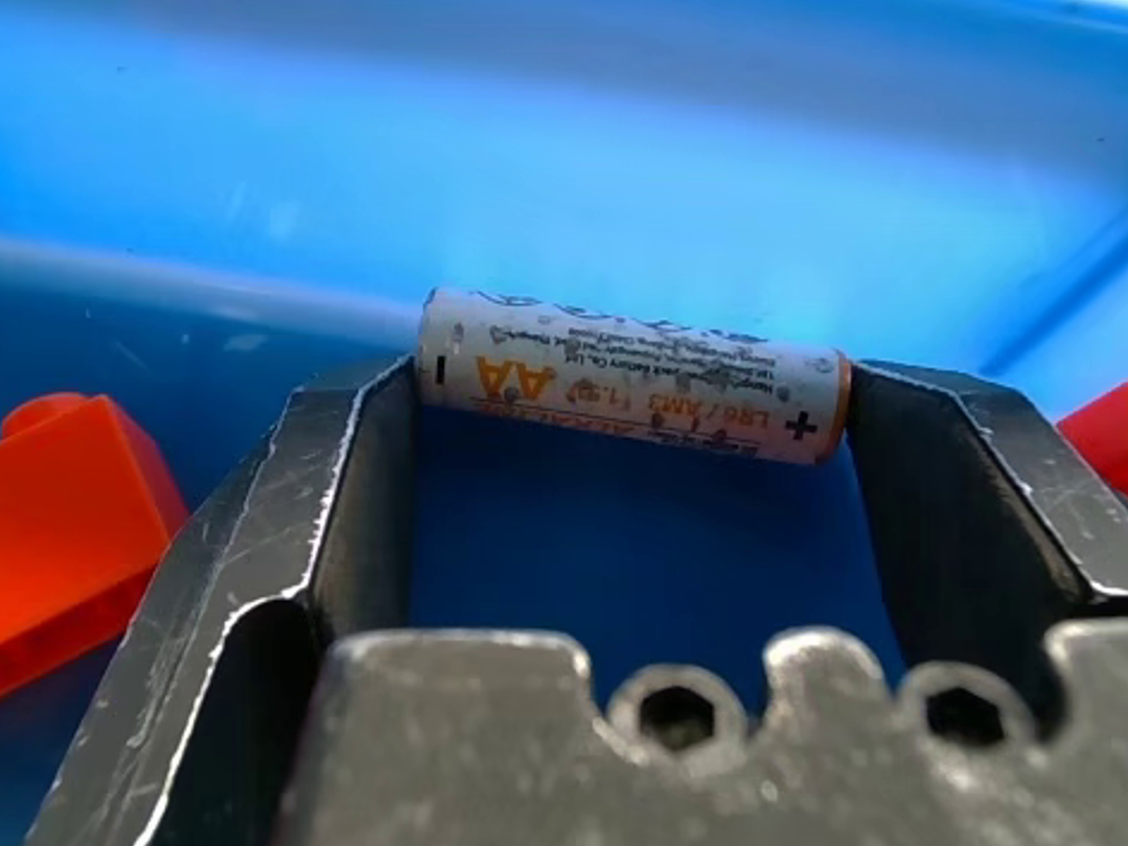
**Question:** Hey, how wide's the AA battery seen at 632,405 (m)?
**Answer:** 0.012 meters

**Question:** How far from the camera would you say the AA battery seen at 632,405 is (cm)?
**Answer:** 10.0 centimeters

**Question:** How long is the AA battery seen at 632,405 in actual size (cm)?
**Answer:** 4.6 centimeters

